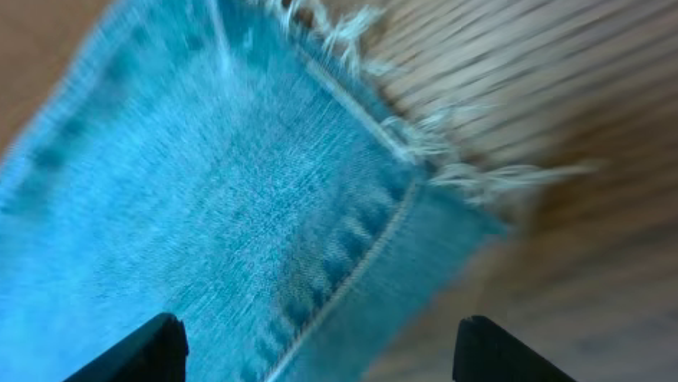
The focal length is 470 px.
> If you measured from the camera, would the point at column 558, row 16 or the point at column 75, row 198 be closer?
Pretty sure it's the point at column 558, row 16.
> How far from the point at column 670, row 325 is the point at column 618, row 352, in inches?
About 0.5 inches, straight-line.
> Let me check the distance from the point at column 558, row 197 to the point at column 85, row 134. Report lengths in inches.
~6.6 inches
